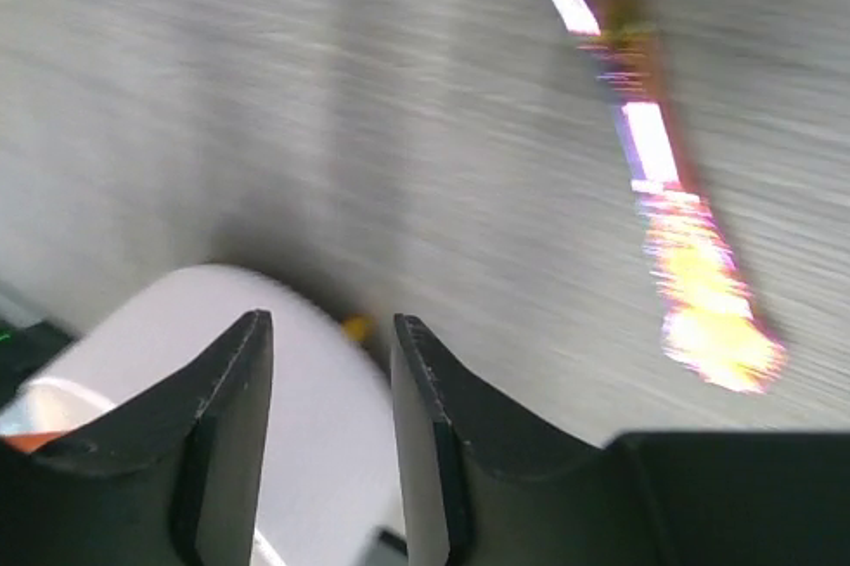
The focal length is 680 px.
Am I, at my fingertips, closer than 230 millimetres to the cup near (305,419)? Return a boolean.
true
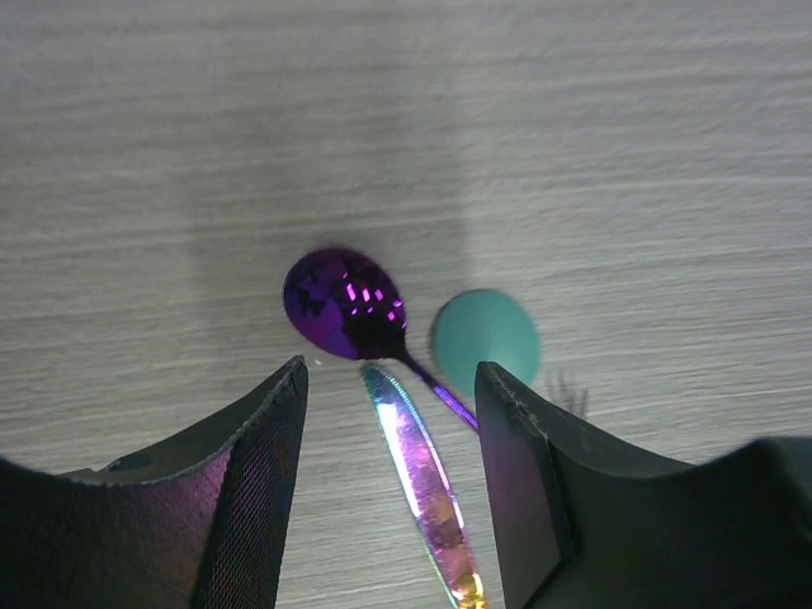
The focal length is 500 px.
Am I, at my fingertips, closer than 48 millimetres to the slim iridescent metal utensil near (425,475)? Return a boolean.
false
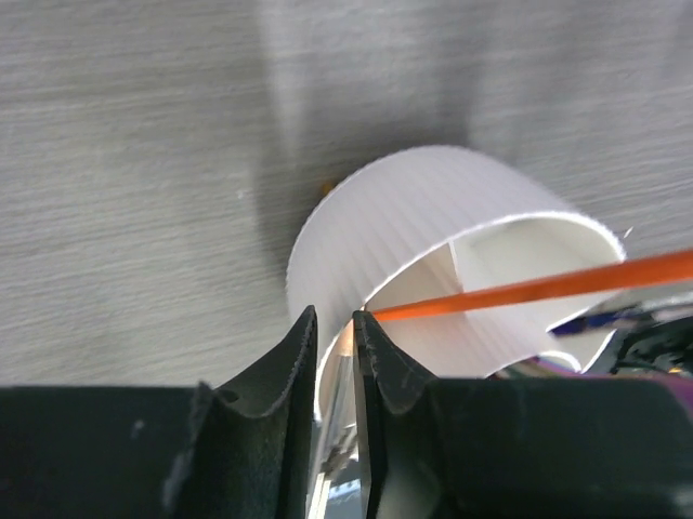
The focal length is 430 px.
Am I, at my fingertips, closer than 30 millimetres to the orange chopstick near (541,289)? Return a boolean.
false
